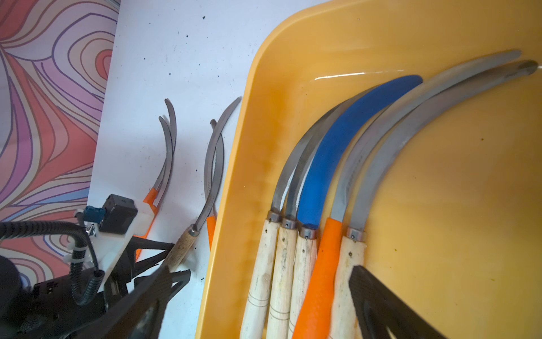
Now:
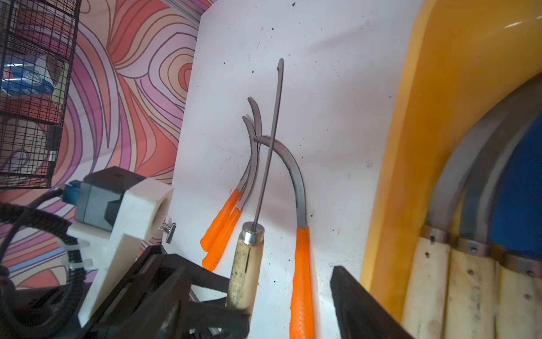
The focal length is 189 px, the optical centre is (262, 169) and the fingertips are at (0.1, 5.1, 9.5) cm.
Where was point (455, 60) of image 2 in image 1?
[292, 95]
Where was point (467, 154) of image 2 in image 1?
[293, 163]
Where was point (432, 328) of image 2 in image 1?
[264, 278]
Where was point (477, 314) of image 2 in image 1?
[284, 265]
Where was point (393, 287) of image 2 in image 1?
[246, 254]
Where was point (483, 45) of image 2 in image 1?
[307, 87]
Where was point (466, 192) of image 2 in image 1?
[290, 188]
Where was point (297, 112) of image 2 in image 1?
[204, 119]
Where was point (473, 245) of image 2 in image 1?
[287, 222]
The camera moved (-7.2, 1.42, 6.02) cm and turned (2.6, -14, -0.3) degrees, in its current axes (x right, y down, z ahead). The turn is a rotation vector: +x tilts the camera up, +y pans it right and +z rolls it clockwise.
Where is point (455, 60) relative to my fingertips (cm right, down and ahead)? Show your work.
Match in image 1: (292, 95)
Lens distortion: small
Corrected for the turn = (292, 95) rotated by (-2.6, 14, 0.3) degrees = (342, 100)
Disparity in x = 342 - 455 = -113 px
Pixels from centre = 342 - 262 = 80 px
Depth = (focal length · move right - pixels from centre · move ahead) / disparity = (189 · (-7.2) - 80 · 6.02) / (-113) = (-1360.8 - 481.6) / (-113) = -1842.4 / (-113) = 16.3 cm
Right of the camera ≈ 16.7 cm
Down from the camera ≈ -8.8 cm
From the fingertips = (right, down, depth) - fingertips = (16.7, -8.8, 16.3) - (0.1, 5.1, 9.5) = (16.6, -13.9, 6.8) cm
Between the fingers? no
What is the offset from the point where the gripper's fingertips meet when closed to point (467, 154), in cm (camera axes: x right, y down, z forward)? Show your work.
Match in image 1: (293, 163)
Lens distortion: small
Corrected for the turn = (293, 163) rotated by (-2.6, 14, 0.3) degrees = (343, 172)
Disparity in x = 343 - 467 = -124 px
Pixels from centre = 343 - 262 = 81 px
Depth = (focal length · move right - pixels from centre · move ahead) / disparity = (189 · (-7.2) - 81 · 6.02) / (-124) = (-1360.8 - 487.62) / (-124) = -1848.42 / (-124) = 14.9 cm
Right of the camera = (x - centre x) · depth / focal length = (467 - 262) · 14.9 / 189 = 16.2 cm
Down from the camera = (y - centre y) · depth / focal length = (154 - 169) · 14.9 / 189 = -1.2 cm
From the fingertips = (right, down, depth) - fingertips = (16.2, -1.2, 14.9) - (0.1, 5.1, 9.5) = (16.1, -6.3, 5.4) cm
Between the fingers? no
